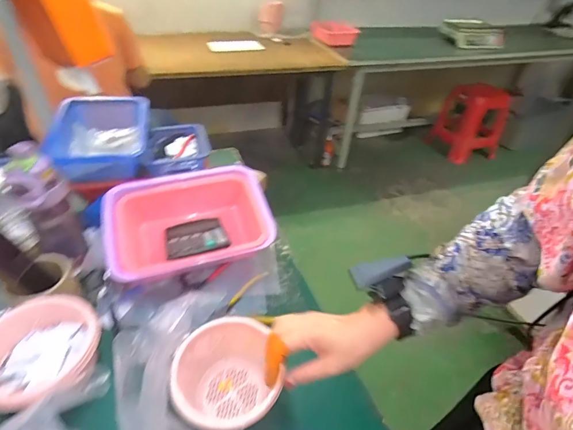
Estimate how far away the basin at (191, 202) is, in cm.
71.8
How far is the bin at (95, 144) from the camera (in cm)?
82.8
